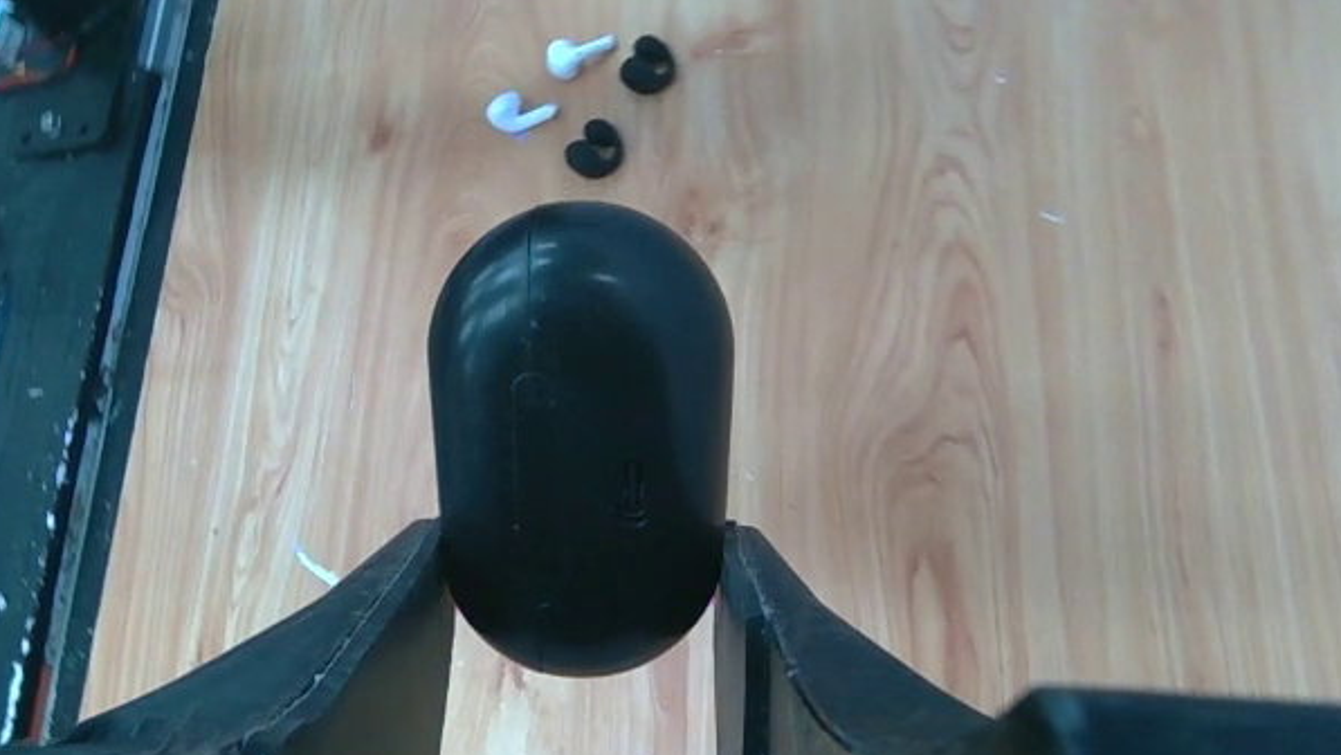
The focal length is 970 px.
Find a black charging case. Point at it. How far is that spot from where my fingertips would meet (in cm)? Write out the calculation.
Where the fingertips would meet: at (569, 556), depth ≈ 14.9 cm
Black charging case: at (578, 434), depth ≈ 12.0 cm
Ahead = object depth - fingertip depth = 12.0 - 14.9 = -2.9 cm
Right of the fingertips ≈ 0.2 cm
Down from the fingertips ≈ -1.9 cm
Total distance = sqrt(ahead^2 + right^2 + down^2) = sqrt((-2.9)^2 + 0.2^2 + (-1.9)^2) = 3.5 cm
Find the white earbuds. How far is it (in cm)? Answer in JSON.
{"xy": [520, 122], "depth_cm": 44.2}
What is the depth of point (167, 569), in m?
0.433
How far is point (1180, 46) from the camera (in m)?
0.368
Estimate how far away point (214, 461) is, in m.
0.442
